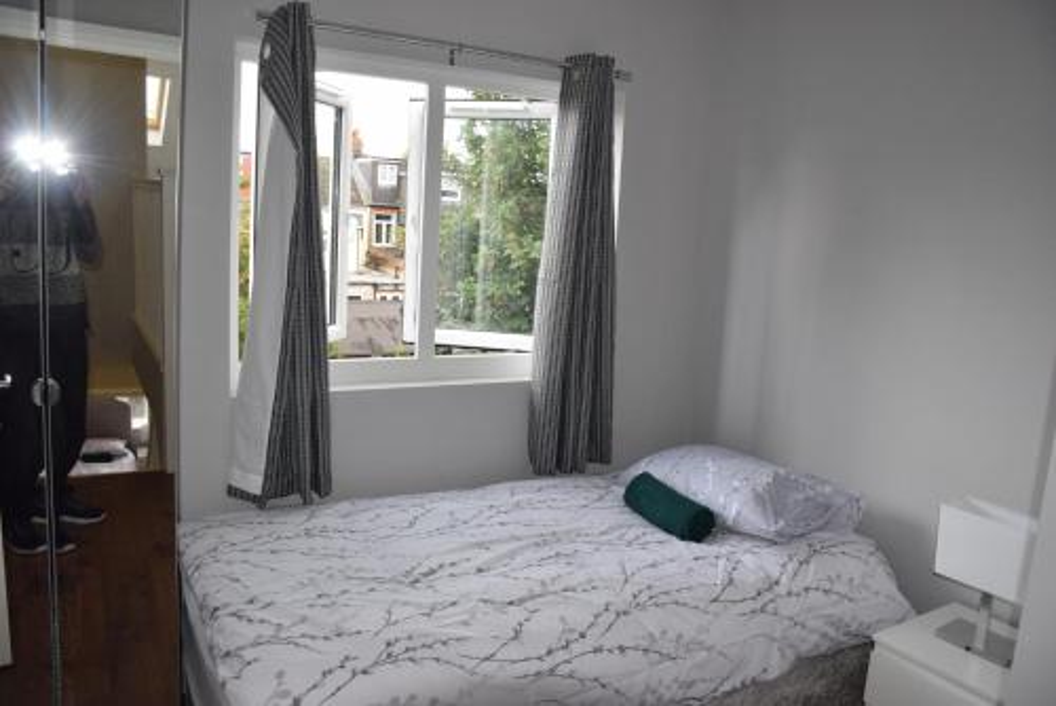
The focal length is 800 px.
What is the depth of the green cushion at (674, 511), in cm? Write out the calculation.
Opposite edges: (626, 485), (711, 534)
Real size ≈ 33.1 cm
Size in the image = √((711 - 626)² + (534 - 485)²) = 98 px
Depth = focal length × real size / size in the image = 800 × 33.1 / 98 = 270.2 cm
